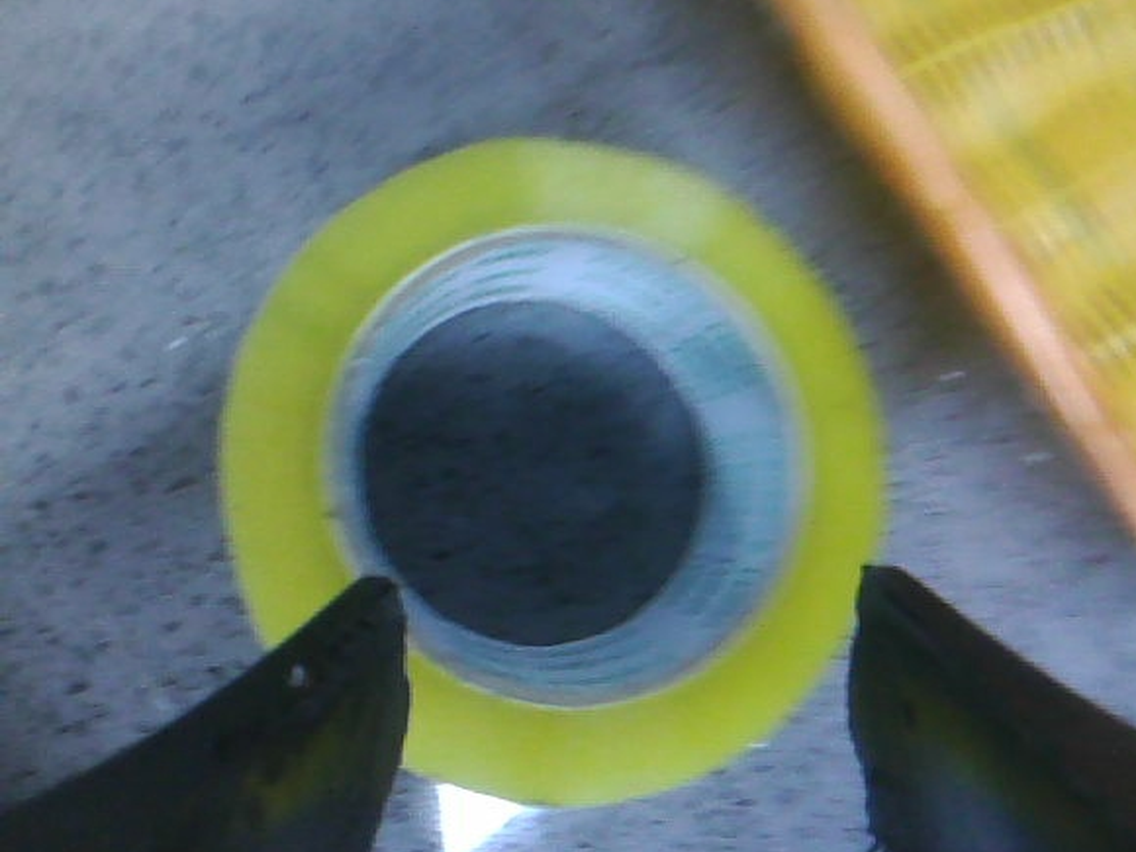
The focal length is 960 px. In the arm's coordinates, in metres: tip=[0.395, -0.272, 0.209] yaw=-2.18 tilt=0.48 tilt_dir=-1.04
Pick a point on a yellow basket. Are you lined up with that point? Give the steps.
Yellow basket: at (1133, 286)
Where the gripper would land: (526, 600)
Error right in the picture ≈ 0.137 m
Error up in the picture ≈ 0.075 m
Picture right, in the arm's axes = (cos(yaw), sin(yaw)) = (cos(-2.18), sin(-2.18)) = (-0.572, -0.820)
Picture up, in the arm's axes = (-sin(yaw), cos(yaw)) = (0.820, -0.572)
Move = error right × picture right + error up × picture up = 0.137 × (-0.572, -0.820) + 0.075 × (0.820, -0.572) = (-0.017, -0.155) m
Goal = tip + move = (0.395, -0.272) + (-0.017, -0.155) = (0.378, -0.427) m
Length of the move = √((-0.017)² + (-0.155)²) = 0.156 m
Lined up (within 0.02 m)? 0.156 ≥ 0.02, so no
